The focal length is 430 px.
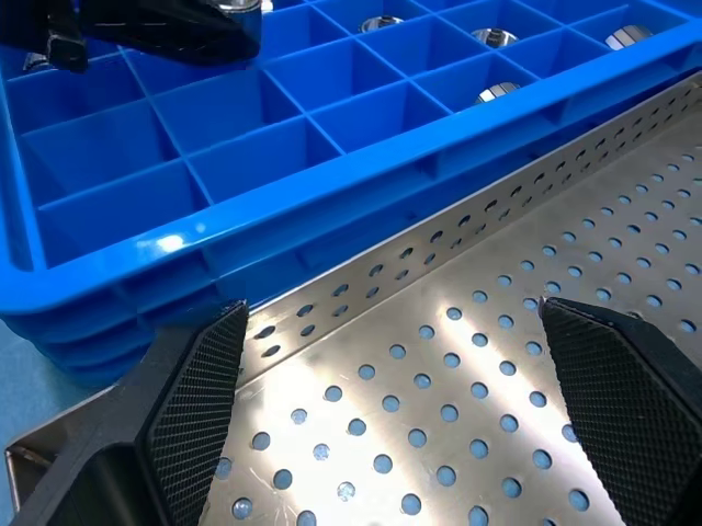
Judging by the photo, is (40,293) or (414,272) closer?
(40,293)

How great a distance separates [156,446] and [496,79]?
0.254 meters

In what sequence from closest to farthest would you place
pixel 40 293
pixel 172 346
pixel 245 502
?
pixel 172 346
pixel 40 293
pixel 245 502

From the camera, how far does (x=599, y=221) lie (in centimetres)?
24.8

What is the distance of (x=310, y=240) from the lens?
16.4 centimetres

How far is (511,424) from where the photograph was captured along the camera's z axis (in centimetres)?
18.1

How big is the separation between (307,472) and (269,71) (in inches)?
7.69

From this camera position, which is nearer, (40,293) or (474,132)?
(40,293)

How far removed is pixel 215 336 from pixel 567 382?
0.242 ft

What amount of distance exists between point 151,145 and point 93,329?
11.2cm

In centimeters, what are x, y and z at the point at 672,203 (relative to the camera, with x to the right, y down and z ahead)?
(20.0, -3.6, 25.9)

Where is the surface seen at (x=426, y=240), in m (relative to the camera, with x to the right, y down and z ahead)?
(0.035, -0.009, 0.186)

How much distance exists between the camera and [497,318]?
20.8 centimetres

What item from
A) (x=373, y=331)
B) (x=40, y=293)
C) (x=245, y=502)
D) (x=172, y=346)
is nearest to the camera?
(x=172, y=346)

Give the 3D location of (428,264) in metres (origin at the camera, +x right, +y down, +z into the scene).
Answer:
(0.041, 0.001, 0.209)

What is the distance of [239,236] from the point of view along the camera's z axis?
142mm

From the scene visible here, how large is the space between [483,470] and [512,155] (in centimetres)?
15.0

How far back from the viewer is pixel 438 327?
20.3cm

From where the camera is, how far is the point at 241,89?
223mm

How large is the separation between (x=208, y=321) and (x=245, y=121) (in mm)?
180

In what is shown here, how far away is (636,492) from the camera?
6.9 cm

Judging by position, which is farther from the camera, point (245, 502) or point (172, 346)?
point (245, 502)

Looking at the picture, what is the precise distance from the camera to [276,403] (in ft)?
0.587
